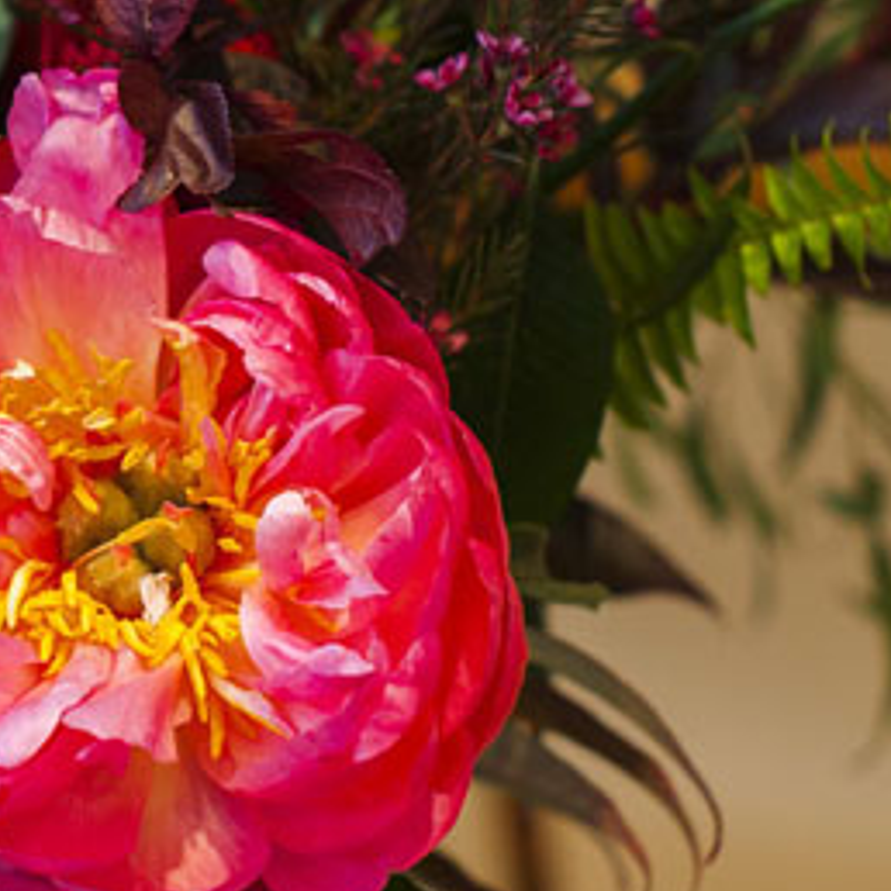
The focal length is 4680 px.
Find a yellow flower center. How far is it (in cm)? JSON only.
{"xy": [132, 526], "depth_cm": 82.2}
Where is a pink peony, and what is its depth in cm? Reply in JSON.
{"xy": [115, 550], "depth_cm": 81.7}
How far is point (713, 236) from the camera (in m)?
0.93
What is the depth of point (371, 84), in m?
0.89
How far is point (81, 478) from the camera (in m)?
0.82
